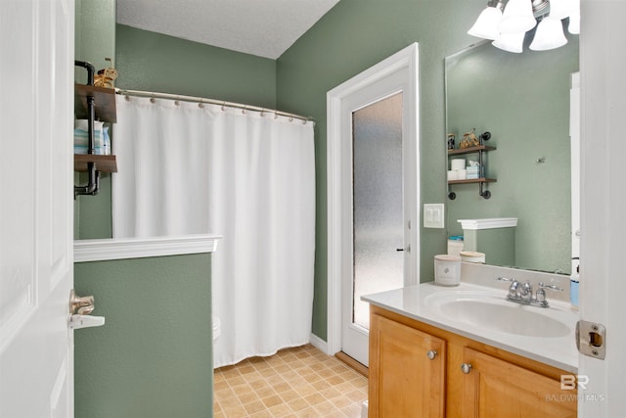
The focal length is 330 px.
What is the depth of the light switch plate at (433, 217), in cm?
174.3
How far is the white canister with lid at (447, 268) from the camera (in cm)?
155.5
